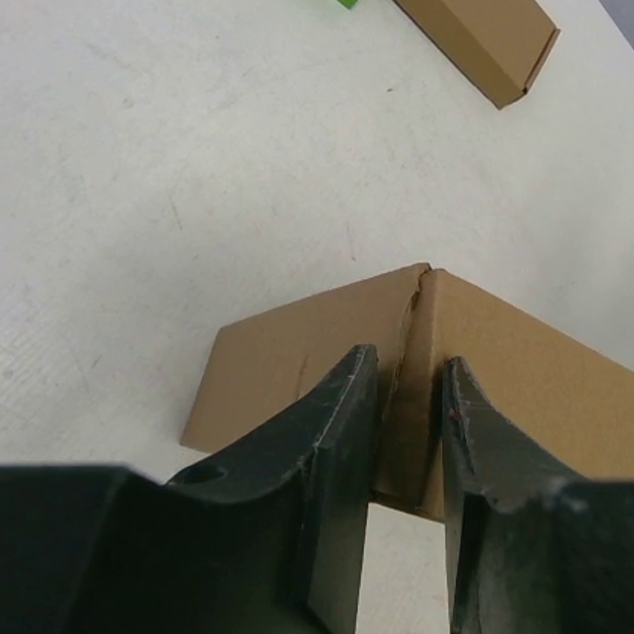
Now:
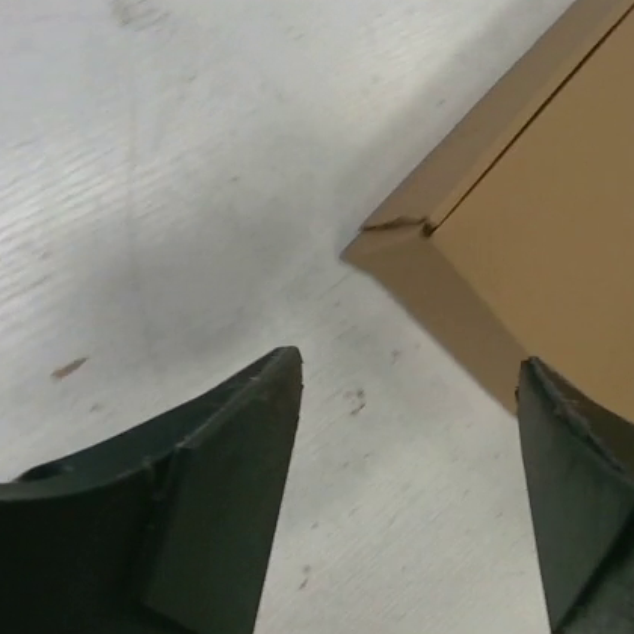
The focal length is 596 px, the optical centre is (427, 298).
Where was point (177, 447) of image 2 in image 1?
on the gripper
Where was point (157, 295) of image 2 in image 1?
out of view
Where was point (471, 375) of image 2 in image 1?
hidden
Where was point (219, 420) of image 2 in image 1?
on the gripper
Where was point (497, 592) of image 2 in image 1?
out of view
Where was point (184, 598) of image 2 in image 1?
on the gripper
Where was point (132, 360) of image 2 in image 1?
out of view
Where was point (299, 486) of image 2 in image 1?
out of view
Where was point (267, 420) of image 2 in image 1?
on the gripper
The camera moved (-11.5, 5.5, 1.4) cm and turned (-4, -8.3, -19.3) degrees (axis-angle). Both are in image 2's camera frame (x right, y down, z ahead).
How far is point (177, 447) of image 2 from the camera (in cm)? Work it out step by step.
Same point in image 1: it moves with the camera, so can't triangulate
Estimated depth ~ 8.5 cm
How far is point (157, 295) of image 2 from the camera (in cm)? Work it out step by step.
Same point in image 1: out of view, so can't triangulate
Estimated depth ~ 22.1 cm
